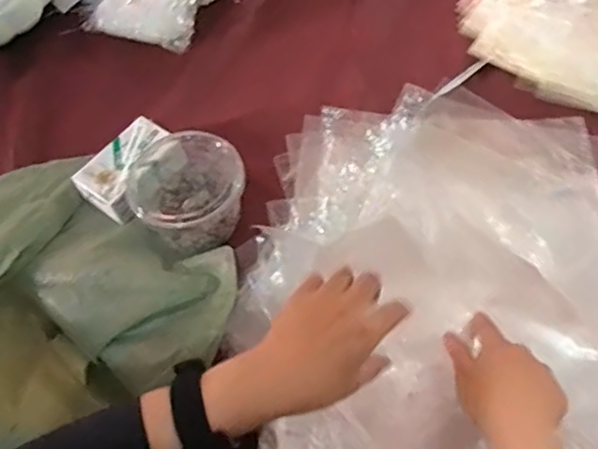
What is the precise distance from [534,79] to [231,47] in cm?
36.9

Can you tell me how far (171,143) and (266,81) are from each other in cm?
16.9

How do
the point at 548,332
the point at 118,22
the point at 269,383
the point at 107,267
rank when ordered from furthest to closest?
the point at 118,22, the point at 107,267, the point at 548,332, the point at 269,383

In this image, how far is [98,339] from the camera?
0.60m

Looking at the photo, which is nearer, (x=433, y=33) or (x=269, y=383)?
(x=269, y=383)

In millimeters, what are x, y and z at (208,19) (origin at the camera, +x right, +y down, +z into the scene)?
(-119, -270, 820)

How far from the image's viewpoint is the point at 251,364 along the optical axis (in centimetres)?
43.6

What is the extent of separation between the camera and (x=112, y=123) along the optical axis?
0.76m

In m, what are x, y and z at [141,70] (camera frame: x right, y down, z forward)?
(-0.200, -0.194, 0.789)

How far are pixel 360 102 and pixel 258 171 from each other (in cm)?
15.2

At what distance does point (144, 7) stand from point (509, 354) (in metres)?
0.59

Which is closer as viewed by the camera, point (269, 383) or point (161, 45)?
point (269, 383)

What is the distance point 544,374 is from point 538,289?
84mm

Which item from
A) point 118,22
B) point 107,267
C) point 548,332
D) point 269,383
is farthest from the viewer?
point 118,22

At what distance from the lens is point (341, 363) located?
17.08 inches

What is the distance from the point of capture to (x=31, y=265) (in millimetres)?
647

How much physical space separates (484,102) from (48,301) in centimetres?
52.3

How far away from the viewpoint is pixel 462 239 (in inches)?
22.26

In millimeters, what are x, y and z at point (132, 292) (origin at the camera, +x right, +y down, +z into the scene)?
(-163, 67, 612)

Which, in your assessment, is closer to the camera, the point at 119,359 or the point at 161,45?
the point at 119,359

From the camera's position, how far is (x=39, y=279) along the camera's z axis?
64.4 cm

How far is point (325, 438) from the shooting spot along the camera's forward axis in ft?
1.66

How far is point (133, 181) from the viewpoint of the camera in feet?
2.17
